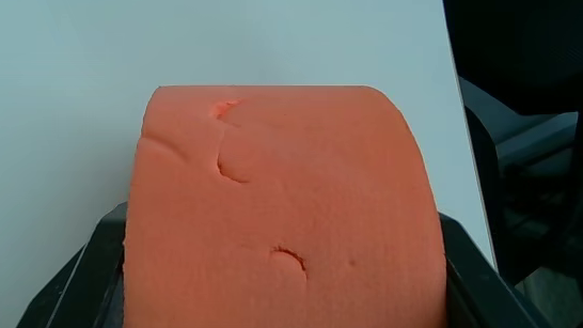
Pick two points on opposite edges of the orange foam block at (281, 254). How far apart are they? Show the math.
Physical size ≈ 4.9 cm
Opposite edges: (125, 254), (444, 254)
Size in the image = 444 - 125 = 319 px
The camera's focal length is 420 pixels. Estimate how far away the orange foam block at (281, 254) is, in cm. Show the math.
Distance from the camera = focal length × physical size / size in the image = 420 × 4.9 / 319 = 6.5 cm
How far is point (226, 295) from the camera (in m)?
0.061
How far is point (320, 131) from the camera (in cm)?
7.6
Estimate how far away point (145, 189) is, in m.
0.067
